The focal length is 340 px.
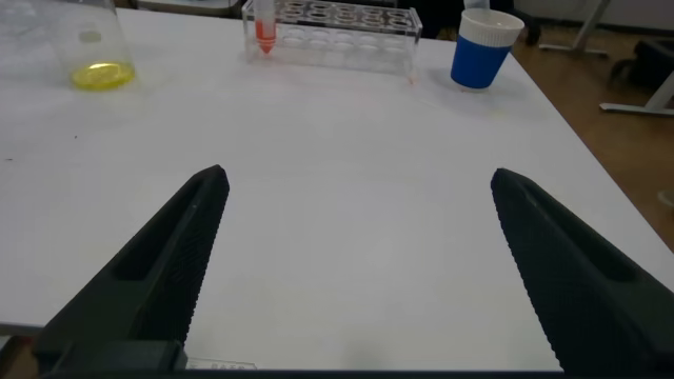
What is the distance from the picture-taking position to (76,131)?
354 mm

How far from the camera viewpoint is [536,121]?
1.458 ft

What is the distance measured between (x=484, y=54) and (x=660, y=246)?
28.5 cm

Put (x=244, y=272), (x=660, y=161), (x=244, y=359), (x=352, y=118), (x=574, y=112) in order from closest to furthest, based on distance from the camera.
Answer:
(x=244, y=359) < (x=244, y=272) < (x=352, y=118) < (x=660, y=161) < (x=574, y=112)

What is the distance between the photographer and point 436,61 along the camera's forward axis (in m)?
0.555

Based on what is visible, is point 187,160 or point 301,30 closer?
point 187,160

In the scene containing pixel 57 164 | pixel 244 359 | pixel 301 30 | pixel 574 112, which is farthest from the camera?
pixel 574 112

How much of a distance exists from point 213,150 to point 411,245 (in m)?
0.218

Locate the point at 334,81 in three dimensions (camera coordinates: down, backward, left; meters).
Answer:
(-0.156, -0.478, 0.000)

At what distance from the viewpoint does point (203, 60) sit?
0.494 m

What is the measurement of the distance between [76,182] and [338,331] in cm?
26.5

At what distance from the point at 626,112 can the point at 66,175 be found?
104.45 inches

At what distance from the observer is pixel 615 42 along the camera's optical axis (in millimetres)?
2941

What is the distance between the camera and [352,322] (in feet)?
0.760

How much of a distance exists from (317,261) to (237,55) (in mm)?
386

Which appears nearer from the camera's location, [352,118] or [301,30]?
[352,118]

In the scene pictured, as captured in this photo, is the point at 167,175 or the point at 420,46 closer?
the point at 167,175

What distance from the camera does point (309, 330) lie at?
0.225 meters

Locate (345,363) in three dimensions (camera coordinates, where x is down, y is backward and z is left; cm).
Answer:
(10.6, -21.2, -0.7)

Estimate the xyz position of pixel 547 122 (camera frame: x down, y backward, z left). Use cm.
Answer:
(-9.3, -44.4, -27.9)

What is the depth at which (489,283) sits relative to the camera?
10.30 inches

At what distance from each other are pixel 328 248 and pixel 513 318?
0.472 ft

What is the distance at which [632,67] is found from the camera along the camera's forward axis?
90.10 inches
